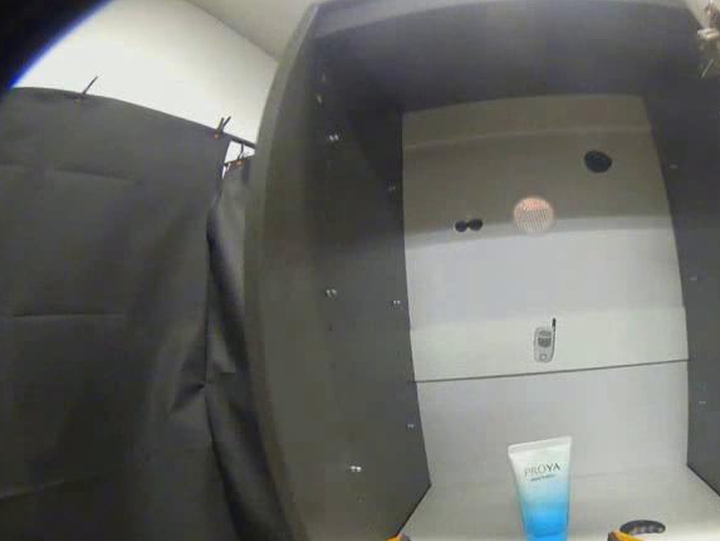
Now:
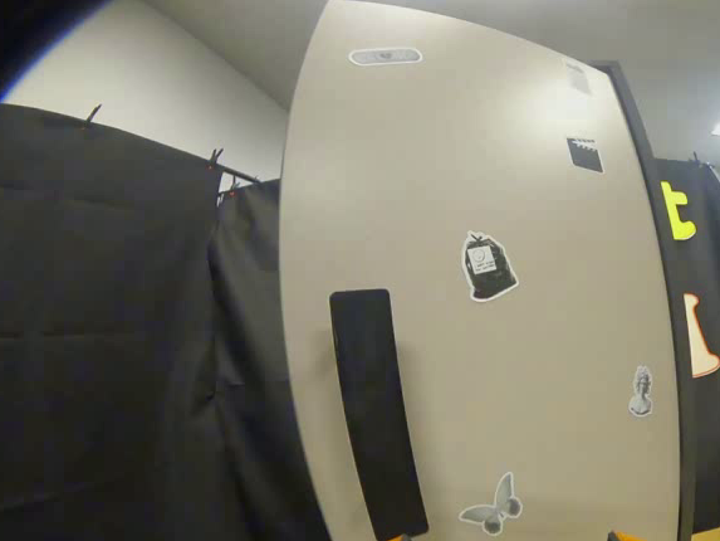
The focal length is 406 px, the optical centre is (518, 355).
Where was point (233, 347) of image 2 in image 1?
[219, 334]
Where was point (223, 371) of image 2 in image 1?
[215, 358]
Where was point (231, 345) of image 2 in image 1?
[218, 331]
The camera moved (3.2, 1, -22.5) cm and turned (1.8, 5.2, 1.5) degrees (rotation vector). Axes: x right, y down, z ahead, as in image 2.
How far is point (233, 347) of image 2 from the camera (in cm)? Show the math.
Same point in image 1: (219, 334)
Lens distortion: too large to triangulate
Depth ≈ 87.7 cm
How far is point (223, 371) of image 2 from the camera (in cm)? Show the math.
Same point in image 1: (215, 358)
Lens distortion: too large to triangulate
Depth ≈ 85.4 cm
